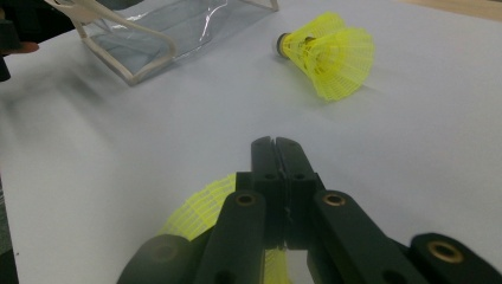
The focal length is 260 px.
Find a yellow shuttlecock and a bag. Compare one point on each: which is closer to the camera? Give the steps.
Yellow shuttlecock: at (329, 49), depth ~ 24.9 cm
Bag: at (122, 44), depth ~ 38.2 cm
Comparison: 24.9 < 38.2
Closer to the camera: yellow shuttlecock
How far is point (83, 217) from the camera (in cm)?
20.3
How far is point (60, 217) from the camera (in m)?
0.21
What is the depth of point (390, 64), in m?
0.27
